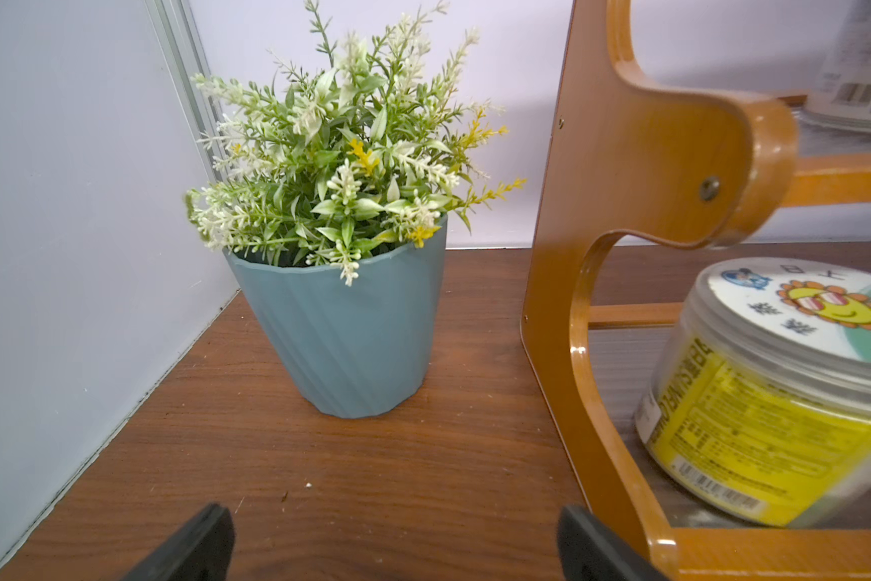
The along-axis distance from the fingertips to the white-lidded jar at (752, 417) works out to 4.4 cm.
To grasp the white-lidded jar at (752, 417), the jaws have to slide right.
